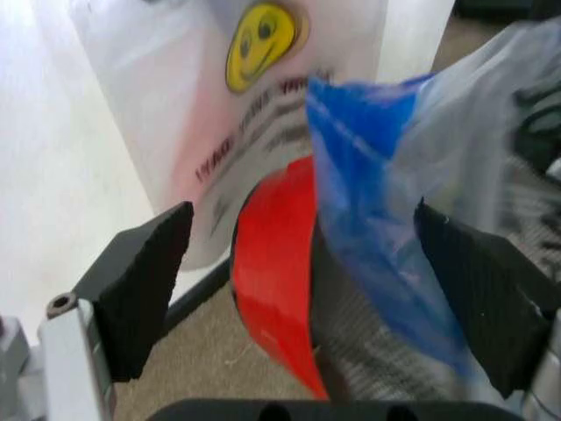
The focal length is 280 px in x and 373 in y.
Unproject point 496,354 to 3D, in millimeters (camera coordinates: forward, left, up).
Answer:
(81, -62, -31)

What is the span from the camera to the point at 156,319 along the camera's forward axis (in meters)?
0.097

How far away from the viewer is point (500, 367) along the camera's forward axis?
79mm

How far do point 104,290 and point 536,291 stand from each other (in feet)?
0.369

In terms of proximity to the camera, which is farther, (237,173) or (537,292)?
(237,173)

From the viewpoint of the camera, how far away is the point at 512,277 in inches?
3.01

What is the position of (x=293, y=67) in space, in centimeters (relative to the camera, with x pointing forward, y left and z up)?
(34.2, -1.7, 13.0)

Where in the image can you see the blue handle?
(368, 202)

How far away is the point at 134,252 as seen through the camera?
88mm

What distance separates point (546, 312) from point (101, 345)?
4.40 inches

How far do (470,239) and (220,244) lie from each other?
29.9cm

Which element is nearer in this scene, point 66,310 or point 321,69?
point 66,310

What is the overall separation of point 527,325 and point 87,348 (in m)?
0.106

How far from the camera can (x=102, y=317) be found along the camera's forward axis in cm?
7.4

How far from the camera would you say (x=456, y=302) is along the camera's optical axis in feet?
0.318

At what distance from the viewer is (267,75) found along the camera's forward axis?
323 mm

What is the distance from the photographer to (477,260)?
0.087m
